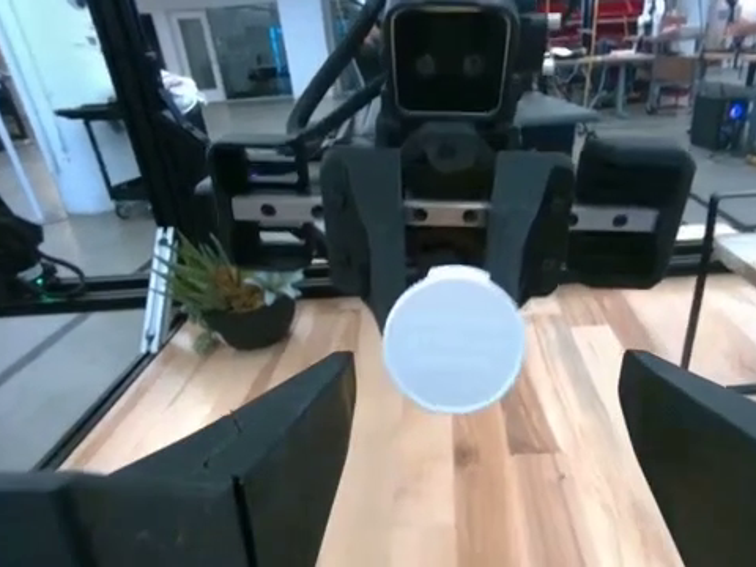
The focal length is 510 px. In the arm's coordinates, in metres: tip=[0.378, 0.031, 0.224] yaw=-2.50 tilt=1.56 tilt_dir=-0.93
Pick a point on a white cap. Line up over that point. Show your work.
White cap: pixel (455, 322)
Spot straight below the gripper: (493, 373)
Offset right in the image: about -0.008 m
Offset up in the image: about -0.012 m (measured in the arm's xy plane; from this camera angle, the point appears above the landing spot)
Image right, in the arm's axes = (cos(yaw), sin(yaw)) = (cos(-2.50), sin(-2.50)) = (-0.801, -0.598)
Image up, in the arm's axes = (-sin(yaw), cos(yaw)) = (0.598, -0.801)
Move = offset right * image right + offset up * image up = -0.008 * (-0.801, -0.598) + (-0.012) * (0.598, -0.801) = (-0.001, 0.014) m
Target = tip + move = (0.378, 0.031) + (-0.001, 0.014) = (0.377, 0.045) m
Length of the move = sqrt((-0.001)^2 + 0.014^2) = 0.014 m
Already lined up (within 0.02 m)? 0.014 < 0.02, so yes
